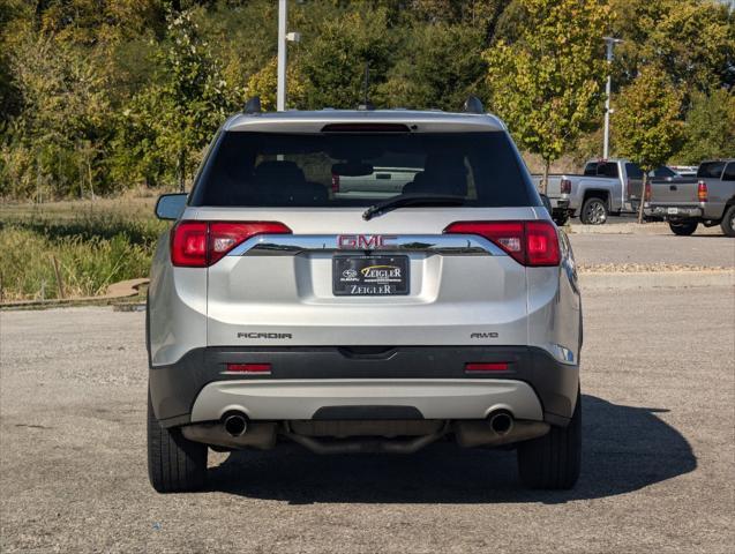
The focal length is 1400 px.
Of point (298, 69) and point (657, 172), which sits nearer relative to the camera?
point (657, 172)

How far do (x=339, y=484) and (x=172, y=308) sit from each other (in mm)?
1602

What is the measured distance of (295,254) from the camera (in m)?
6.05

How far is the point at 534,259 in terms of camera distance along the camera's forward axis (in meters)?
6.20

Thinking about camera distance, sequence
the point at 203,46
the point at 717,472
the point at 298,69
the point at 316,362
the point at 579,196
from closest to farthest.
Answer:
the point at 316,362
the point at 717,472
the point at 203,46
the point at 579,196
the point at 298,69

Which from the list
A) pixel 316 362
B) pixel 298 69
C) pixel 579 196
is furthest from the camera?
pixel 298 69

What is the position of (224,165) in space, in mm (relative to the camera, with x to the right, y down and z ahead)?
(-651, -506, 6387)

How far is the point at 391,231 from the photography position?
19.9ft

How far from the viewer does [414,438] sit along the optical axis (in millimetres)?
6449

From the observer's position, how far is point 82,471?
776cm

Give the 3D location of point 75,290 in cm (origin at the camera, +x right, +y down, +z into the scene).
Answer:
(-397, 18, 1908)

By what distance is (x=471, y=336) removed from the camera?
603cm

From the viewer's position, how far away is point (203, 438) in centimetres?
632

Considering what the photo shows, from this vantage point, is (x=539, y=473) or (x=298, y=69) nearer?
(x=539, y=473)

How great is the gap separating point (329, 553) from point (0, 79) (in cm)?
2103

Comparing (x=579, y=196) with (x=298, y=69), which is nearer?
(x=579, y=196)

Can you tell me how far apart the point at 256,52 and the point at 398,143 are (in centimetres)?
6706

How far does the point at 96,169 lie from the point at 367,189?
146 ft

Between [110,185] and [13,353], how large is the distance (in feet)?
127

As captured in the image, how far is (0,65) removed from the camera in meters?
25.3

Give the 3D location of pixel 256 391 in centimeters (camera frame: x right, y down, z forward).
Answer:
(-47, 49, 602)

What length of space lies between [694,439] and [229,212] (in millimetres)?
3850

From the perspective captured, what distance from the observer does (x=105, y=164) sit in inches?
1998
